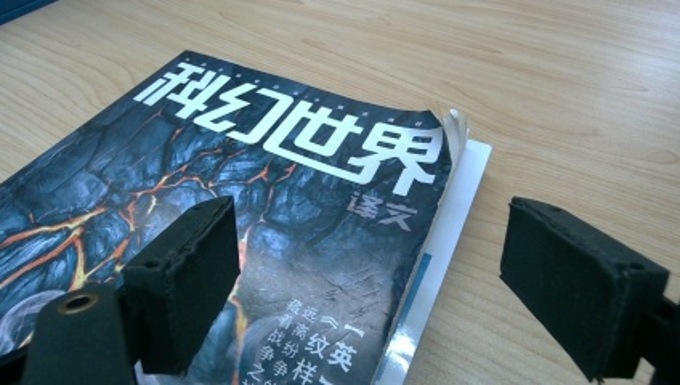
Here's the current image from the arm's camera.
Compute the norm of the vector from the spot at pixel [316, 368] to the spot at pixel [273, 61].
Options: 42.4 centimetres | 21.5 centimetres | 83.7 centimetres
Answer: 21.5 centimetres
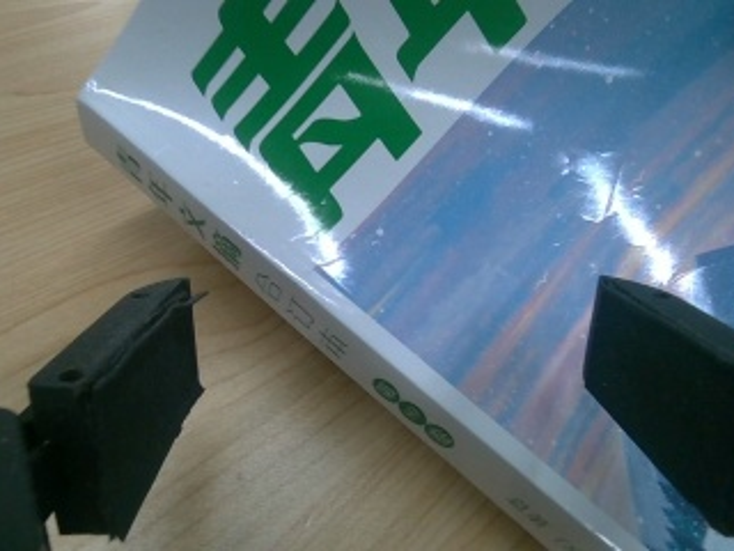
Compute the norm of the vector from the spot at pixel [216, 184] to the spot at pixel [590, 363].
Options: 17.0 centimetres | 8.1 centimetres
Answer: 8.1 centimetres
